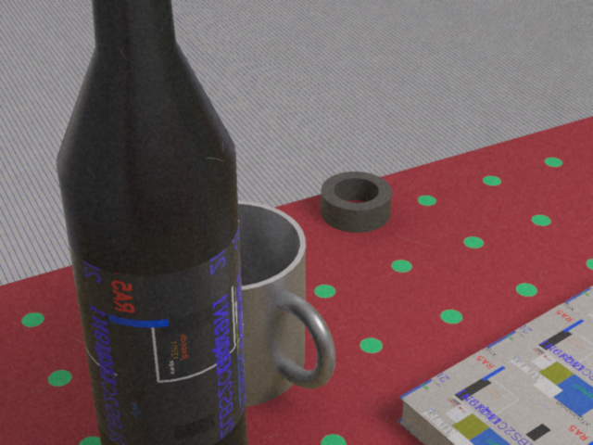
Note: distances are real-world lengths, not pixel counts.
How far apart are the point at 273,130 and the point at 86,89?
214.3cm

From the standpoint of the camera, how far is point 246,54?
2893mm

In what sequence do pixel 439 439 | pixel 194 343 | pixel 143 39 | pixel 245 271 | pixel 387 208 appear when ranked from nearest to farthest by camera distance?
pixel 143 39
pixel 194 343
pixel 439 439
pixel 245 271
pixel 387 208

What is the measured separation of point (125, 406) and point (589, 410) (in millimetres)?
246

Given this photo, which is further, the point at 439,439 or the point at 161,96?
the point at 439,439

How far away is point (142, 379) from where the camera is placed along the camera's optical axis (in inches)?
17.84

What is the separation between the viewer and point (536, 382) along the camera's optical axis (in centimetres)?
55.4

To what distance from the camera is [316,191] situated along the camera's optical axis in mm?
2305

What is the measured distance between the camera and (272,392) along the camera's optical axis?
567 mm

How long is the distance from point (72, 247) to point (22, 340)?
20.0 centimetres

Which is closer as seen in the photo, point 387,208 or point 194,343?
point 194,343

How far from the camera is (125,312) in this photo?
1.417 feet

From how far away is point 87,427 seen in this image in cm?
55.1

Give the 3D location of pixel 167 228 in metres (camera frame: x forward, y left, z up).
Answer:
(0.407, 0.052, -0.002)

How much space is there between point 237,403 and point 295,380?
0.063 metres

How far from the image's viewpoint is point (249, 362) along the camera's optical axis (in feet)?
1.791

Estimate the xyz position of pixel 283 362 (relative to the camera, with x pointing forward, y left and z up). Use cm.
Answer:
(55.8, 0.7, -7.8)

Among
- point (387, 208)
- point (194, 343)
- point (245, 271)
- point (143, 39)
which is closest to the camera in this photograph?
point (143, 39)

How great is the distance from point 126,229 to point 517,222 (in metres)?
0.381

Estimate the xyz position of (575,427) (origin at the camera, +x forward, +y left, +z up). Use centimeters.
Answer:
(52.6, -14.6, -10.7)

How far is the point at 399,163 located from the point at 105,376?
1.981 m

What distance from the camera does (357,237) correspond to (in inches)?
27.44
